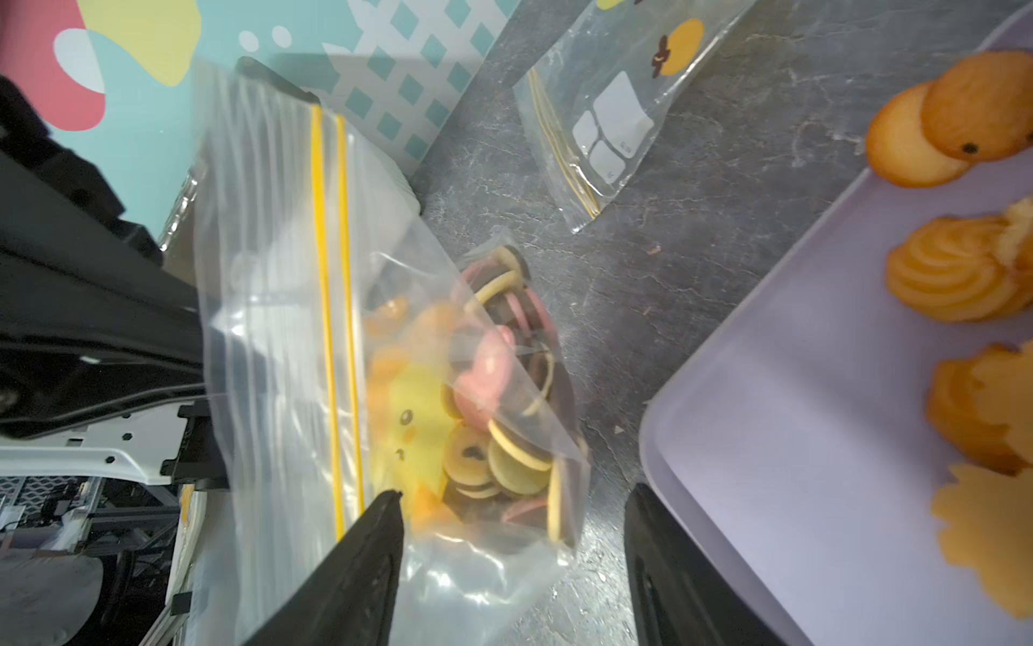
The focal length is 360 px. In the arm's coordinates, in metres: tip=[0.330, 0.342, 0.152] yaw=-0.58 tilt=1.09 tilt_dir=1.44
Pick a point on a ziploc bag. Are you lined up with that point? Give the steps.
Ziploc bag: at (600, 88)
Where the gripper would land if lowered straight down: (678, 514)
Gap right in the image ≈ 0.009 m, ignoring height (the point only appears left of the landing spot because of the viewpoint)
Gap up in the image ≈ 0.265 m
Image right, in the arm's axes = (cos(yaw), sin(yaw)) = (cos(-0.58), sin(-0.58)) = (0.836, -0.548)
Image up, in the arm's axes = (-sin(yaw), cos(yaw)) = (0.548, 0.836)
Move = gap right · image right + gap up · image up = 0.009 · (0.836, -0.548) + 0.265 · (0.548, 0.836) = (0.153, 0.217) m
Target = tip + move = (0.330, 0.342) + (0.153, 0.217) = (0.483, 0.559) m
Distance to move = √(0.153² + 0.217²) = 0.266 m
Lined up (within 0.02 m)? 0.266 ≥ 0.02, so no
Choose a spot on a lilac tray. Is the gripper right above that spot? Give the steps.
Lilac tray: at (794, 454)
Where the gripper would land if lowered straight down: (678, 514)
Gap right in the image ≈ 0.057 m
Gap up in the image ≈ 0.024 m
Image right, in the arm's axes = (cos(yaw), sin(yaw)) = (cos(-0.58), sin(-0.58)) = (0.836, -0.548)
Image up, in the arm's axes = (-sin(yaw), cos(yaw)) = (0.548, 0.836)
Move = gap right · image right + gap up · image up = 0.057 · (0.836, -0.548) + 0.024 · (0.548, 0.836) = (0.061, -0.011) m
Target = tip + move = (0.330, 0.342) + (0.061, -0.011) = (0.391, 0.331) m
Distance to move = √(0.061² + (-0.011)²) = 0.062 m
Lined up (within 0.02 m)? 0.062 ≥ 0.02, so no
